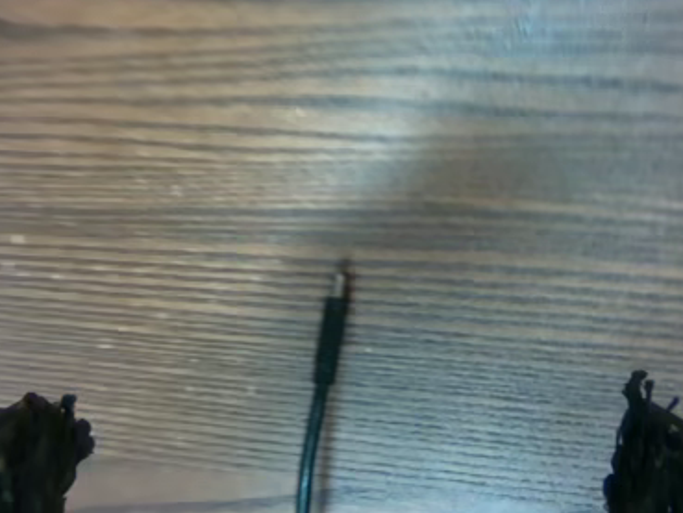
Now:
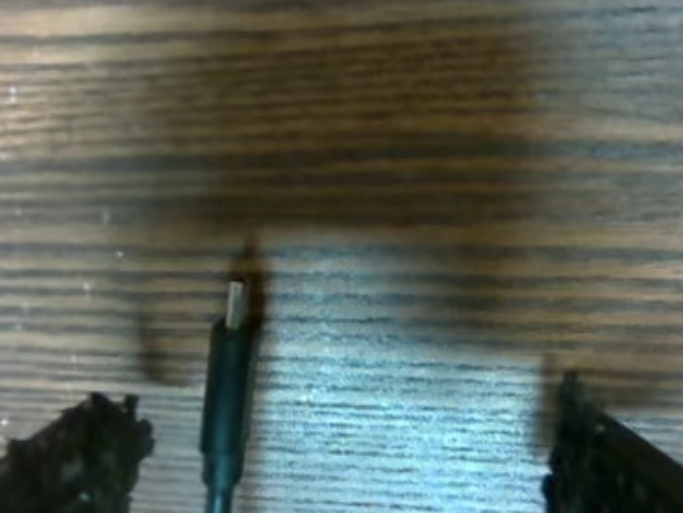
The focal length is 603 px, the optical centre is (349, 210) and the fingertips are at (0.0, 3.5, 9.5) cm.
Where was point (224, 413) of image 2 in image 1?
[326, 351]
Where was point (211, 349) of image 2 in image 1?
[321, 314]
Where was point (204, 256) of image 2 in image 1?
[316, 262]
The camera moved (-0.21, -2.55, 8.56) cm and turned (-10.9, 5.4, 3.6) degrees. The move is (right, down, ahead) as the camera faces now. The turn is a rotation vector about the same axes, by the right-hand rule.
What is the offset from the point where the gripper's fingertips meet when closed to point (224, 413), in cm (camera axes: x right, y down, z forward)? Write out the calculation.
Match in image 1: (326, 351)
Lens distortion: small
With the camera's turn undone = (326, 351) rotated by (10.9, -5.4, -3.6) degrees = (275, 237)
Parallax in y = 237 − 413 = -176 px
Pixels from centre = 237 − 210 = 27 px
Depth = (focal length × move down − pixels from centre × move ahead) / parallax = (603 × (-2.55) − 27 × 8.56) / (-176) = (-1537.65 − 231.12) / (-176) = -1768.77 / (-176) = 10.0 cm
Right of the camera = (x − centre x) × depth / focal length = (224 − 349) × 10.0 / 603 = -2.1 cm
Down from the camera = (y − centre y) × depth / focal length = (413 − 210) × 10.0 / 603 = 3.4 cm
From the fingertips = (right, down, depth) − fingertips = (-2.1, 3.4, 10.0) − (0.0, 3.5, 9.5) = (-2.1, -0.1, 0.5) cm
Between the fingers? maybe
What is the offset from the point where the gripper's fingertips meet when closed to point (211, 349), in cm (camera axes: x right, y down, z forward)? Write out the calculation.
Match in image 1: (321, 314)
Lens distortion: small
With the camera's turn undone = (321, 314) rotated by (10.9, -5.4, -3.6) degrees = (267, 202)
Parallax in y = 202 − 349 = -147 px
Pixels from centre = 202 − 210 = -8 px
Depth = (focal length × move down − pixels from centre × move ahead) / parallax = (603 × (-2.55) − (-8) × 8.56) / (-147) = (-1537.65 − (-68.48)) / (-147) = -1469.17 / (-147) = 10.0 cm
Right of the camera = (x − centre x) × depth / focal length = (211 − 349) × 10.0 / 603 = -2.3 cm
Down from the camera = (y − centre y) × depth / focal length = (349 − 210) × 10.0 / 603 = 2.3 cm
From the fingertips = (right, down, depth) − fingertips = (-2.3, 2.3, 10.0) − (0.0, 3.5, 9.5) = (-2.3, -1.2, 0.5) cm
Between the fingers? maybe
